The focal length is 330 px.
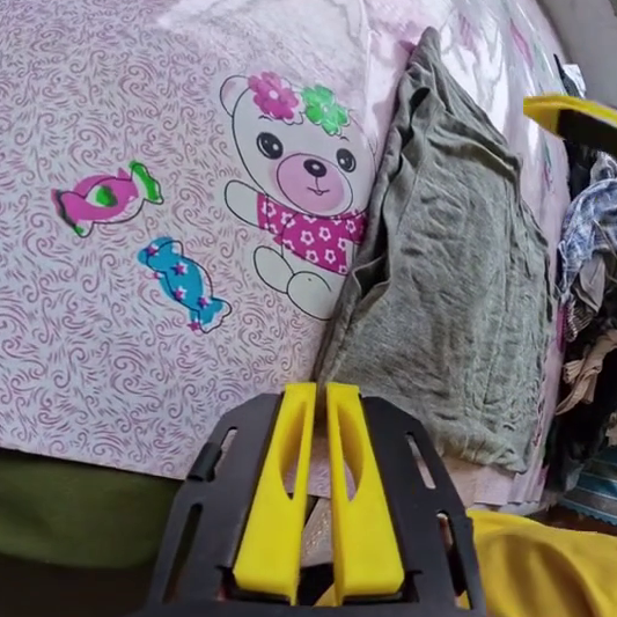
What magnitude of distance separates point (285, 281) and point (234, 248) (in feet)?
0.135

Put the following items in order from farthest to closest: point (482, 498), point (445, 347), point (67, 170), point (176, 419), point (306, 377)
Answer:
1. point (482, 498)
2. point (445, 347)
3. point (306, 377)
4. point (176, 419)
5. point (67, 170)

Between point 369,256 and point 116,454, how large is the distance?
22.2cm

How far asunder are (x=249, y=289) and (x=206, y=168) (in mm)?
80

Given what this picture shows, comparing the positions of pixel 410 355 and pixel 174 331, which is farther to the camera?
pixel 410 355

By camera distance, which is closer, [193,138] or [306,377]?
[193,138]

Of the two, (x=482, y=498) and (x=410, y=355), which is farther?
(x=482, y=498)

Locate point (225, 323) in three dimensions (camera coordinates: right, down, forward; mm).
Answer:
(-51, 8, 195)

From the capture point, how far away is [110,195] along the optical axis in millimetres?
152

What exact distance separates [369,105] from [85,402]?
0.312 meters

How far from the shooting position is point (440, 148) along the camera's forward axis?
0.315 meters

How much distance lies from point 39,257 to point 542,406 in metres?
1.033

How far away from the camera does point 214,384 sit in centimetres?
18.9

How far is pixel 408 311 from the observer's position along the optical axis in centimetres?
28.0

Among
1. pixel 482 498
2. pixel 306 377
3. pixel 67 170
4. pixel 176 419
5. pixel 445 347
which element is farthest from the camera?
pixel 482 498

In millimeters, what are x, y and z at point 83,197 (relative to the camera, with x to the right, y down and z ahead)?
(-112, -63, 142)

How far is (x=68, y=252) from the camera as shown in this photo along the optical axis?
0.454 feet

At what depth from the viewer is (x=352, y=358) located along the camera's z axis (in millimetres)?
244

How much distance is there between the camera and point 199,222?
18.6 centimetres

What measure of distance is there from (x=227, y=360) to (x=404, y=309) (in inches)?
6.30

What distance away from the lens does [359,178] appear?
0.262 m

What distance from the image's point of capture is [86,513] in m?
0.137

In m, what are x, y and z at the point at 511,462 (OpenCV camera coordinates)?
(0.409, 0.281, 0.521)
